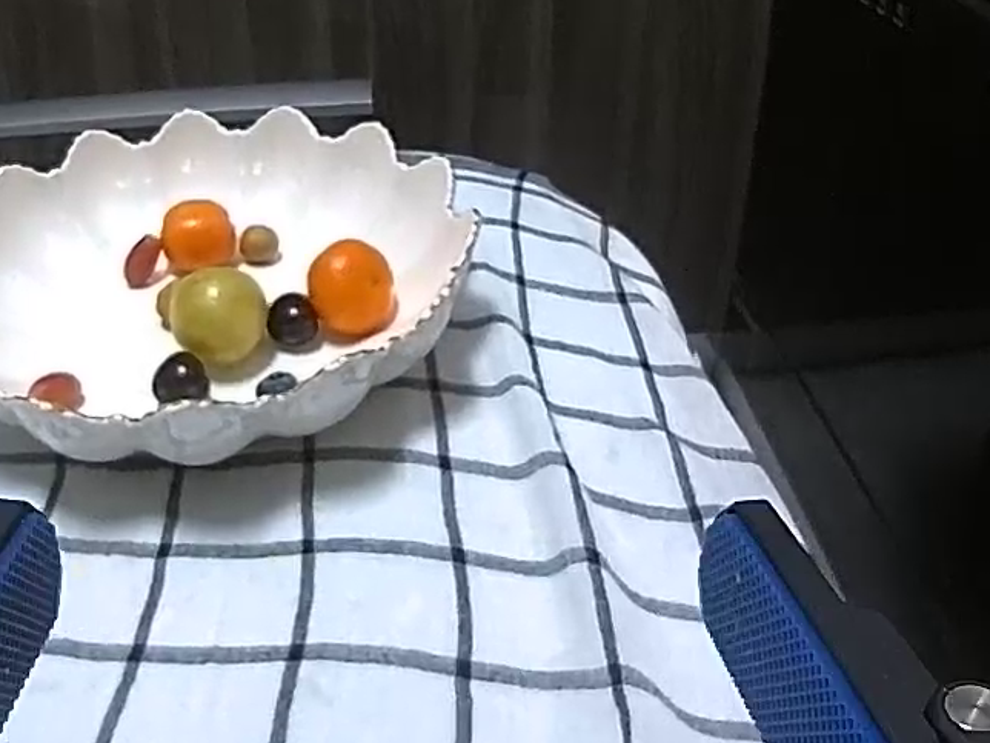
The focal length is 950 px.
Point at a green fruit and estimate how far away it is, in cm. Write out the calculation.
Location: (215, 311)
Opposite edges: (218, 268), (218, 366)
Apparent size = 366 − 268 = 98 px
True size ≈ 4.7 cm
Distance = focal length × true size ÷ apparent size = 950 × 4.7 ÷ 98 = 45.6 cm
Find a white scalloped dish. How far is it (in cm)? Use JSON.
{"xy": [28, 289], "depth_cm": 50.5}
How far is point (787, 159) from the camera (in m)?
0.86
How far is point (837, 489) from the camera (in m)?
0.79
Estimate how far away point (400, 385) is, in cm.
45.1
